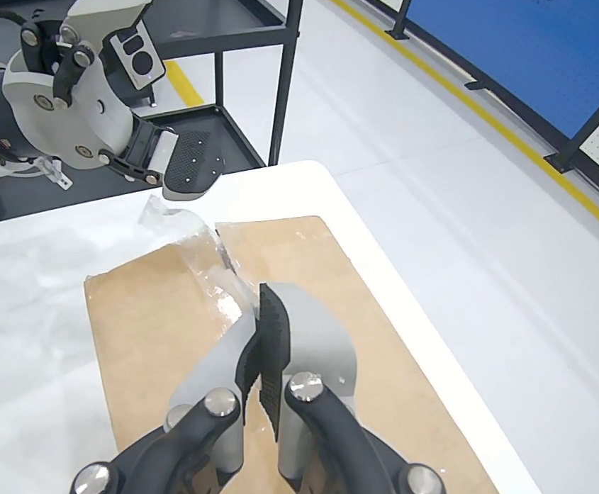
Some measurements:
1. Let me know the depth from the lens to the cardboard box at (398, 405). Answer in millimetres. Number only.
246
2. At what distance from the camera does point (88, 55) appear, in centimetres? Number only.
18.0
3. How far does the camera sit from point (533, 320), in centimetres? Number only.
128.1
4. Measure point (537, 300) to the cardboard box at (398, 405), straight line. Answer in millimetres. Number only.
1384
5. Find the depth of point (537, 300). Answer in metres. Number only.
1.347
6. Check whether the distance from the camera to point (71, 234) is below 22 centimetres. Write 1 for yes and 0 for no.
0
